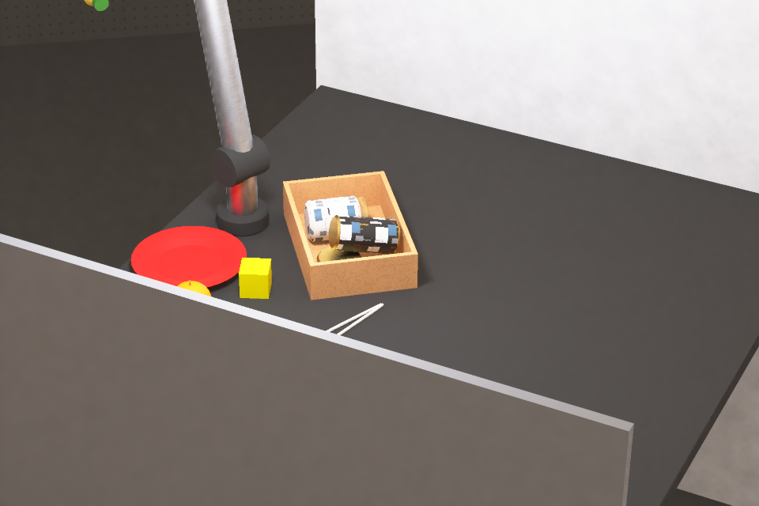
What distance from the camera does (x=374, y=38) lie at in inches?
164.16

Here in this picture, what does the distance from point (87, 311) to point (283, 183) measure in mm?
737

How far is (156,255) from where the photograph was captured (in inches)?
146.48

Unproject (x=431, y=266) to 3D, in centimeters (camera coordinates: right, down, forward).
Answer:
(9.7, 2.5, 370.7)

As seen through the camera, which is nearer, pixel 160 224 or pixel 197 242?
pixel 197 242

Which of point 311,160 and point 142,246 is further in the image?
point 311,160

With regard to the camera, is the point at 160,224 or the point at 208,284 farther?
the point at 160,224

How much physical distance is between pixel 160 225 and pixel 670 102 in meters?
1.831

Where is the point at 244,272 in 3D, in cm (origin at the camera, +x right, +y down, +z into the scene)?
(-24.6, 3.5, 359.1)

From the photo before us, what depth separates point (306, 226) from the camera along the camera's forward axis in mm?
3773

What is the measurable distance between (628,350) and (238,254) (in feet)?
2.497

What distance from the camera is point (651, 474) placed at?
320.0cm

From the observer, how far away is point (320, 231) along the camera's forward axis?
3.727 metres

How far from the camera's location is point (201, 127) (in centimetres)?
575.2

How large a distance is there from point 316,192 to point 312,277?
29.7 centimetres

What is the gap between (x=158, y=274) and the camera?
3.666 meters

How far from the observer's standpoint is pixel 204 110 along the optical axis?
5839mm
